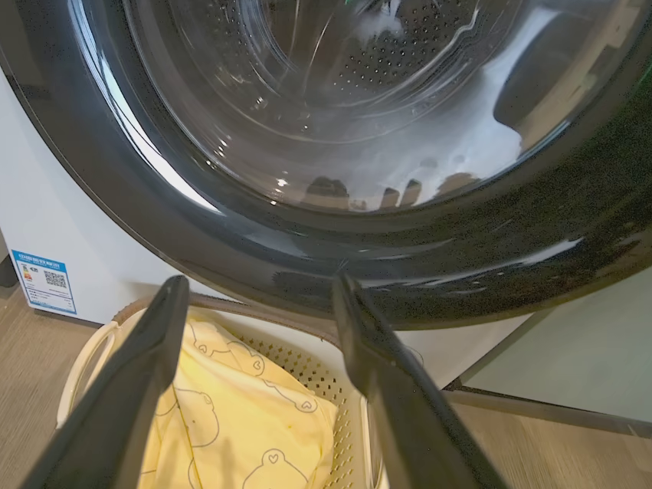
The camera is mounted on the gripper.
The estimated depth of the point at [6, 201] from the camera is 13.2in.
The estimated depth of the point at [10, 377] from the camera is 16.6in.
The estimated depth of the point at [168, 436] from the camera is 14.1in.
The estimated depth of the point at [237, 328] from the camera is 17.3in.
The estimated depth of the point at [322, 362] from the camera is 17.7in.
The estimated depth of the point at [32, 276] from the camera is 16.4in.
